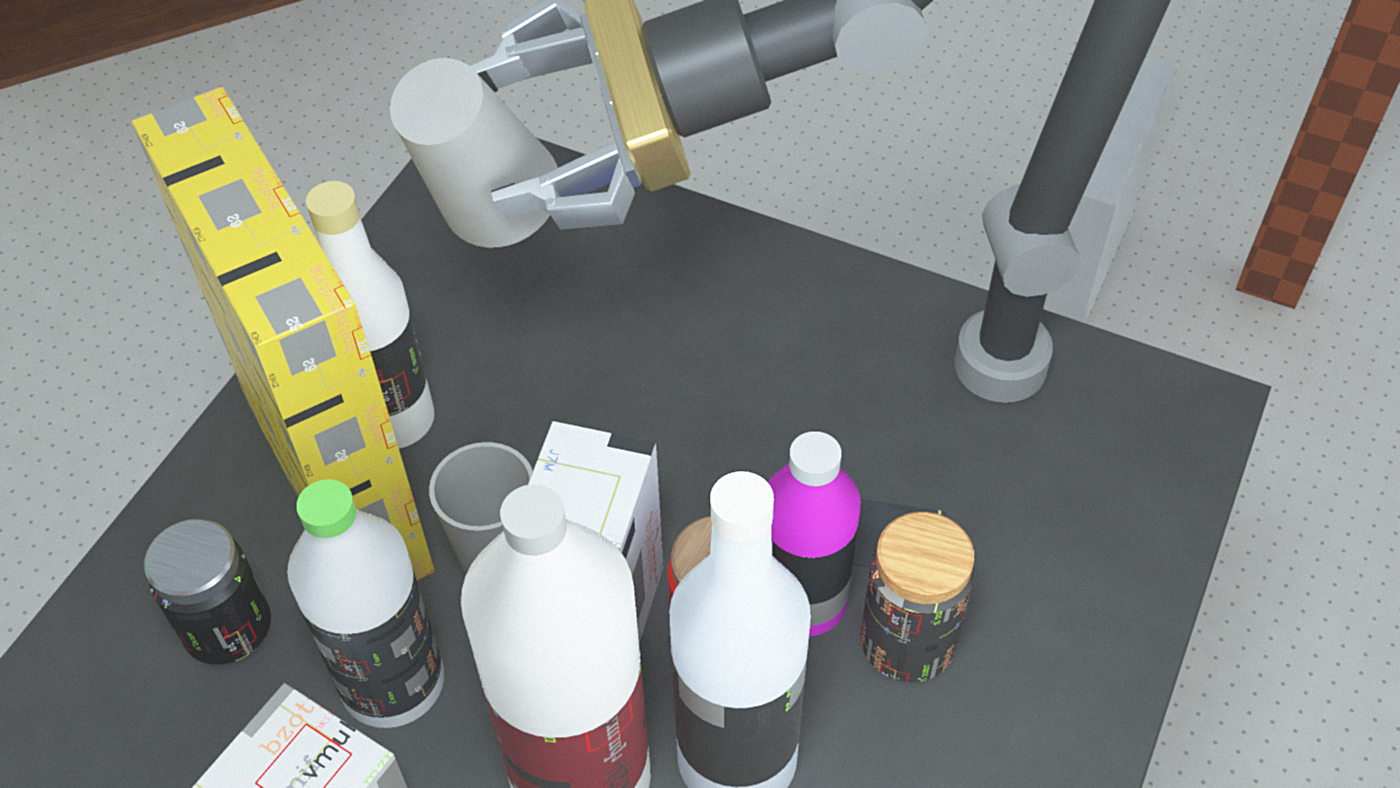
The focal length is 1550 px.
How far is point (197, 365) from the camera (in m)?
2.38
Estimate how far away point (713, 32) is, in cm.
86.1
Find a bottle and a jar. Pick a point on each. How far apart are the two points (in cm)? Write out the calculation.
Bottle: pixel (558, 649), depth ≈ 76.2 cm
Jar: pixel (207, 591), depth ≈ 95.7 cm
Offset in the image plane ≈ 23.5 cm
Depth offset = 95.7 - 76.2 = 19.5 cm
Distance = √(offset in the image plane² + depth offset²) = √(23.5² + 19.5²) = 30.5 cm
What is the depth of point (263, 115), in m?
2.71
